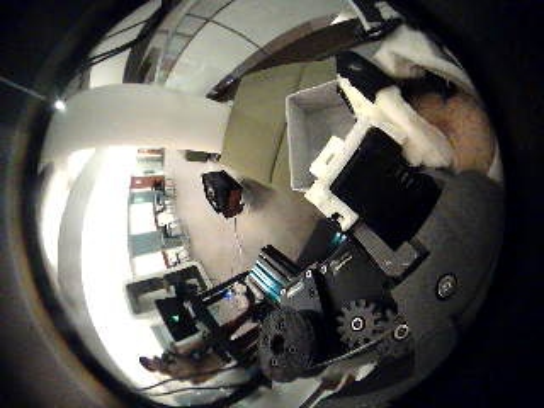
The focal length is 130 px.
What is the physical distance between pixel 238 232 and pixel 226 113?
1489mm

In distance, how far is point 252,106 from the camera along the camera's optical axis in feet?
2.383

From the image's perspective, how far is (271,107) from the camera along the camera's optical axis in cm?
63.1

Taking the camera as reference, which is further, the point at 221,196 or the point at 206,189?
the point at 206,189

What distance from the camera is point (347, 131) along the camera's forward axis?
1.320 feet

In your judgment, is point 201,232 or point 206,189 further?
point 201,232

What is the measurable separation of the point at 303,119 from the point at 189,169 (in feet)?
11.516

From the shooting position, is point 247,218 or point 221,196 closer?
point 221,196

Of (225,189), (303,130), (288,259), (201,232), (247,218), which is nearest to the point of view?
(288,259)

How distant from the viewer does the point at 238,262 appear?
1.867 m

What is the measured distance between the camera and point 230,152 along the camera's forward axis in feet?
3.019

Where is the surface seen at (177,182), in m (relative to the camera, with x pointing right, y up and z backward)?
(-3.536, 0.697, -4.190)

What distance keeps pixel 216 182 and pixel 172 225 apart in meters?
4.867

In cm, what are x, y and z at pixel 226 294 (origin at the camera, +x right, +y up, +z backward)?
(-56.6, -123.5, -138.3)

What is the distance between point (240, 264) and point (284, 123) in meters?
1.938

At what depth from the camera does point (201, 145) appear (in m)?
1.046

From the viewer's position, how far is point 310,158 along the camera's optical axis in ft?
1.694

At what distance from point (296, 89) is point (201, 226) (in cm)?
310.7

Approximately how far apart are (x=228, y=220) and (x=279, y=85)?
5.899 feet

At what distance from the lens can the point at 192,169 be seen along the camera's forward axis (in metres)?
2.848

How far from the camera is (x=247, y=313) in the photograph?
1.254 meters

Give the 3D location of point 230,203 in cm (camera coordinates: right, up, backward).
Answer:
(-40.1, -2.2, -125.4)

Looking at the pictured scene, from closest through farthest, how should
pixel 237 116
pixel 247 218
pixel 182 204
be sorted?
pixel 237 116 < pixel 247 218 < pixel 182 204
